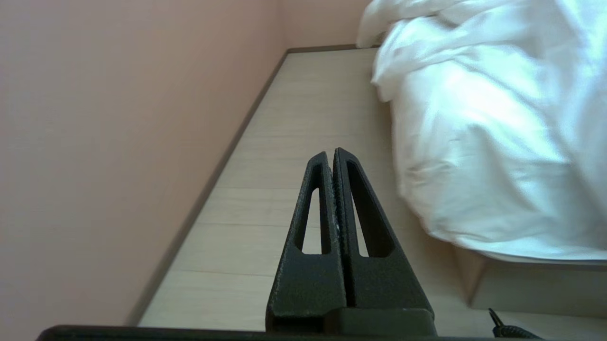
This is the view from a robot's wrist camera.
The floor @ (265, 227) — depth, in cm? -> Depth: 107.4 centimetres.
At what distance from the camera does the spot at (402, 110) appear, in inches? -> 24.7 inches.
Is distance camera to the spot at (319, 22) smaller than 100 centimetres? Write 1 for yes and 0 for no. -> 0
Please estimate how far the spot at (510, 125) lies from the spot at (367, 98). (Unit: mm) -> About 1391 millimetres.
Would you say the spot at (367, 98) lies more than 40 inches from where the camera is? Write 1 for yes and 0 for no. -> 1
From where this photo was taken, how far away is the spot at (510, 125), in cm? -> It's roughly 44.7 centimetres from the lens.
